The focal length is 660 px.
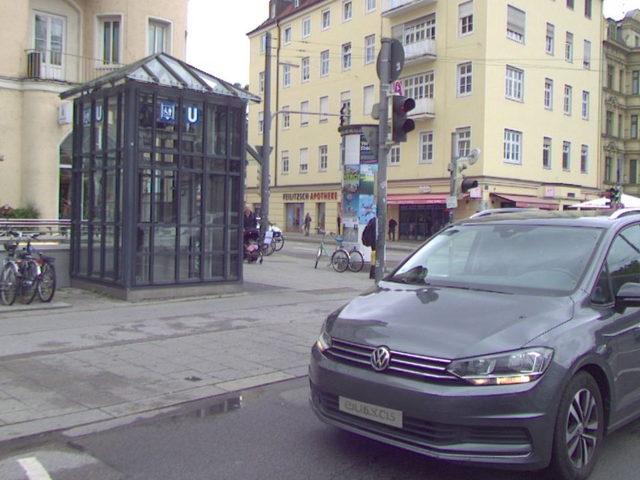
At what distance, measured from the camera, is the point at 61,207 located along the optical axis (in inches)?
794

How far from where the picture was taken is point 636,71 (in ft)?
173

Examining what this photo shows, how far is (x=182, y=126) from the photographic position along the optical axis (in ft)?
44.1

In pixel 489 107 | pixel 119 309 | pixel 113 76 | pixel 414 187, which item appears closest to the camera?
pixel 119 309

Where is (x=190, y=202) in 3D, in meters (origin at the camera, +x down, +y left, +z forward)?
(-0.74, 2.69, 13.39)

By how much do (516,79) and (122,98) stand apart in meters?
34.3

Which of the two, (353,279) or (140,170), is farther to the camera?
(353,279)

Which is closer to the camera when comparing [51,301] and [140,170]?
[51,301]

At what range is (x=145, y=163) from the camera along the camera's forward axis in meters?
10.6

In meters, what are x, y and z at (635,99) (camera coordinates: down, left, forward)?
(-10.35, -23.98, 52.62)

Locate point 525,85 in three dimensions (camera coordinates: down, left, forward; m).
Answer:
(-9.09, -12.43, 41.26)

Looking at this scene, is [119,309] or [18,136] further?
[18,136]

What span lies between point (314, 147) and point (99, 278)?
136ft

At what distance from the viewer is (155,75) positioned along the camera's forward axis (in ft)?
34.4

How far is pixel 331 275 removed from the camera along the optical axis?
1627cm

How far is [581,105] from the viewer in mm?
46700

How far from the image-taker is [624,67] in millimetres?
51792

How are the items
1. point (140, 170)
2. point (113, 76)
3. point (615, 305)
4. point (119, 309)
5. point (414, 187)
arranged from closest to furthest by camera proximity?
point (615, 305) → point (119, 309) → point (113, 76) → point (140, 170) → point (414, 187)

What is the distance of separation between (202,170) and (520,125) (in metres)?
33.0

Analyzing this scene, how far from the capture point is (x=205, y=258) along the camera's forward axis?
450 inches

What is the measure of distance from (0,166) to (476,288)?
17.7 m

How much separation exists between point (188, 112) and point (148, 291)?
3.00m

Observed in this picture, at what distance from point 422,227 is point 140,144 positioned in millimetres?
32998
